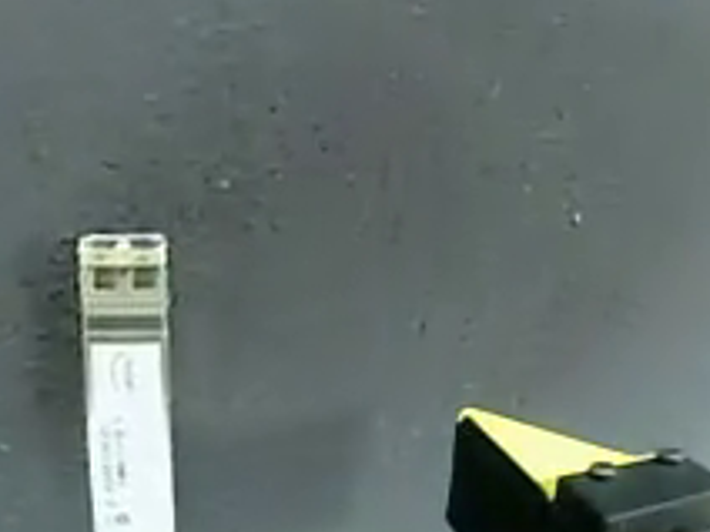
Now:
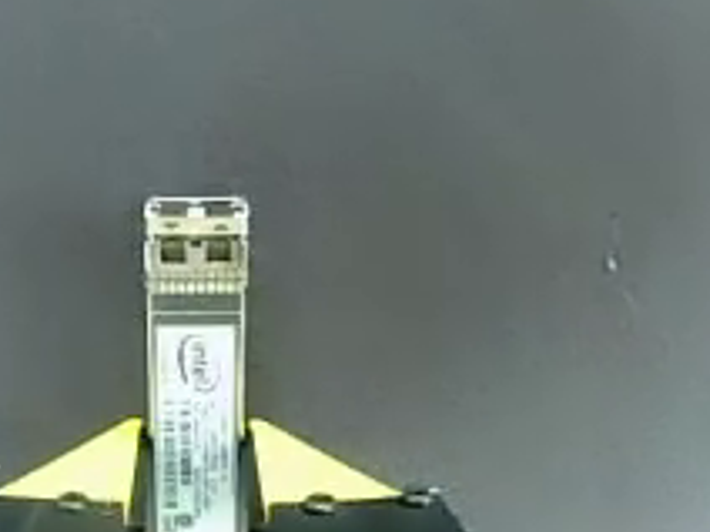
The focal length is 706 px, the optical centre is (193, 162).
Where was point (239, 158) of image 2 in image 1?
[198, 169]
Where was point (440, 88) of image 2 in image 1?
[387, 103]
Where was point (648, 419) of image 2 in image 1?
[602, 417]
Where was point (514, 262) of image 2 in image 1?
[461, 265]
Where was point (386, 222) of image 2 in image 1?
[338, 228]
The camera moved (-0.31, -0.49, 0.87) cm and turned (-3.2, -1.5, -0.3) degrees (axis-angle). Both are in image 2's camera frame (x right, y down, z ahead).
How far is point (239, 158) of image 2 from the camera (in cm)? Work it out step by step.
Match in image 1: (198, 169)
Lens distortion: small
With the camera's turn undone = (198, 169) rotated by (3.2, 1.5, 0.3) degrees = (217, 130)
Shift in y = 130 − 158 = -28 px
Pixels from centre = 130 − 162 = -32 px
Depth = (focal length × move down − pixels from centre × move ahead) / shift = (706 × (-0.49) − (-32) × 0.87) / (-28) = (-345.94 − (-27.84)) / (-28) = -318.1 / (-28) = 11.4 cm
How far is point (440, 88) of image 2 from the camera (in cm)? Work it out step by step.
Match in image 1: (387, 103)
Lens distortion: too large to triangulate
Depth by eye ≈ 10.9 cm
